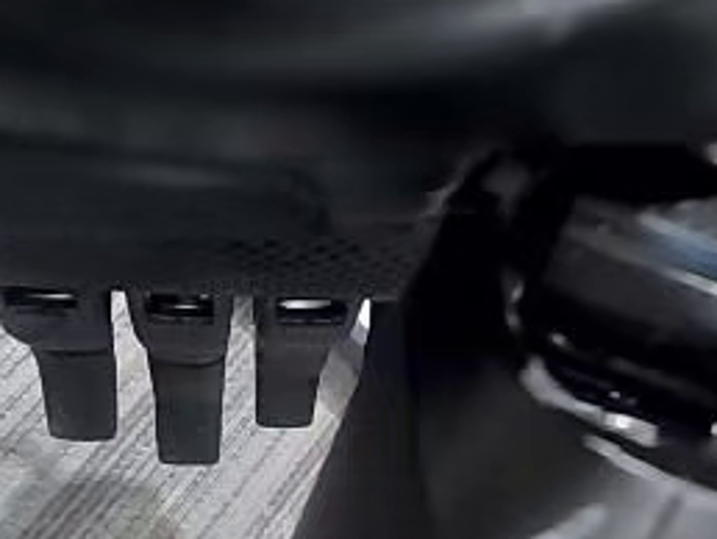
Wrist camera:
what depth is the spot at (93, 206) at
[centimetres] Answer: 6.4 centimetres.
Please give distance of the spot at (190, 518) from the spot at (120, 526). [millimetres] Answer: 53 millimetres.
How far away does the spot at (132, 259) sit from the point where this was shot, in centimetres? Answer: 7.7 centimetres.
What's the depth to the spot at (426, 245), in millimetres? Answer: 70 millimetres.
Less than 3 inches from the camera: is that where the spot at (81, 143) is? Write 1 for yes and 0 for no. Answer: 1
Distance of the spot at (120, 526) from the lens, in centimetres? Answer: 58.7 centimetres.
